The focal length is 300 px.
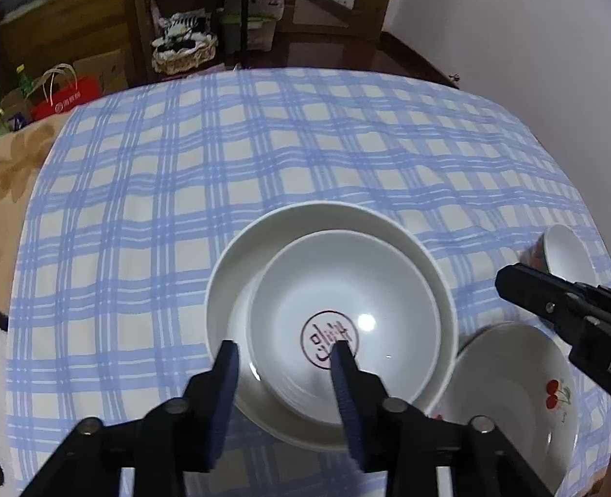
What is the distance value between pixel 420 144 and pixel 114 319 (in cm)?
37.3

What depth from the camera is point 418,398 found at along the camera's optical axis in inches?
5.83

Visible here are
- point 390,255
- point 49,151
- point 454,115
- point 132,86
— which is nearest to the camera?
point 390,255

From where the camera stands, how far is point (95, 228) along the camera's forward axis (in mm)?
222

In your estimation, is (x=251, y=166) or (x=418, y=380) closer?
(x=418, y=380)

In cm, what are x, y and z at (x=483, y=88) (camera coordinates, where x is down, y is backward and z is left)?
(-84.4, -118.9, -93.2)

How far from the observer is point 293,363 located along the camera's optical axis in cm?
17.8

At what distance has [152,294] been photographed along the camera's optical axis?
0.668ft

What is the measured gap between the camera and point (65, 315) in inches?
7.12

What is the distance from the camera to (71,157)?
0.265 m

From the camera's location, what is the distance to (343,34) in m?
1.700

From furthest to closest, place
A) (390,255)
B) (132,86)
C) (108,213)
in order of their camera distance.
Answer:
(132,86) → (108,213) → (390,255)

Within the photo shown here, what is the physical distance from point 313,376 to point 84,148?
0.353 m

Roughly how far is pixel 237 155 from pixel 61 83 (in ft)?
2.967

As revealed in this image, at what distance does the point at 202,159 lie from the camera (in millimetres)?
281

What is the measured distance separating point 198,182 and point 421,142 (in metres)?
0.269

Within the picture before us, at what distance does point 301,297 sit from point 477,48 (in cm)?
169.9

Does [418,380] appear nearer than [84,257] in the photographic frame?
Yes

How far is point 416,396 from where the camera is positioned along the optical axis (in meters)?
0.147

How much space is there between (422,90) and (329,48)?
150.8cm

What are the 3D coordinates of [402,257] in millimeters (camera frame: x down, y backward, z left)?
(5, -185, -62)

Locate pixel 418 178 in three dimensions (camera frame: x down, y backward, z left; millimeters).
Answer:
(-76, -301, -122)
